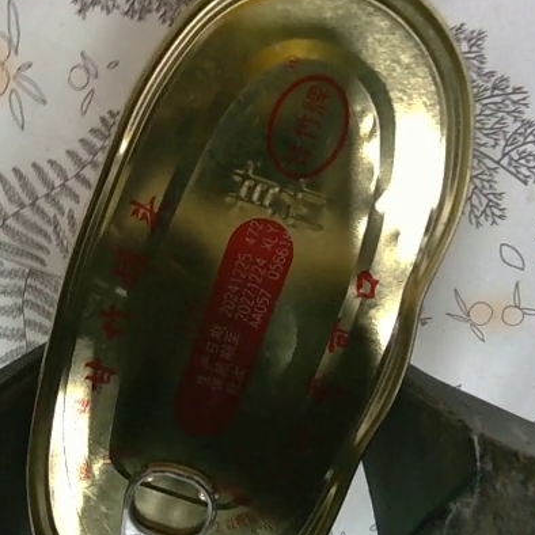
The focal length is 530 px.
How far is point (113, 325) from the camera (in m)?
0.104
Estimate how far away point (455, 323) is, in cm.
15.0
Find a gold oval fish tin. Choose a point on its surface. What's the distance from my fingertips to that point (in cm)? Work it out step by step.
Where the fingertips would meet: at (208, 351), depth ≈ 14.9 cm
Gold oval fish tin: at (277, 207), depth ≈ 10.2 cm
Ahead = object depth − fingertip depth = 10.2 − 14.9 = -4.7 cm
Right of the fingertips ≈ 1.3 cm
Down from the fingertips ≈ -3.3 cm
Straight-line distance = √(ahead² + right² + down²) = √((-4.7)² + 1.3² + (-3.3)²) = 5.9 cm
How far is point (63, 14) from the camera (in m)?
0.139
